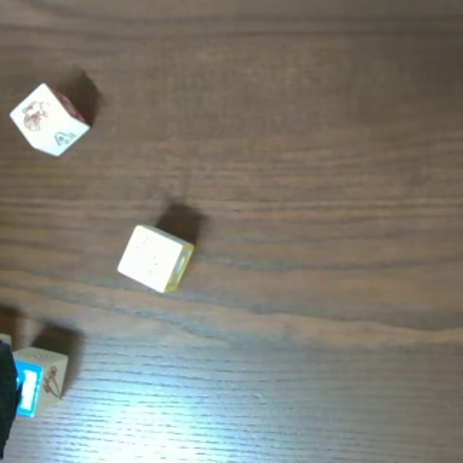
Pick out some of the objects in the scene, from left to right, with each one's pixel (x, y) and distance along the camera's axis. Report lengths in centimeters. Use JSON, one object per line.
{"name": "white cube", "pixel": [46, 117], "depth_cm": 28.4}
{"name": "white cube", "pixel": [153, 257], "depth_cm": 26.3}

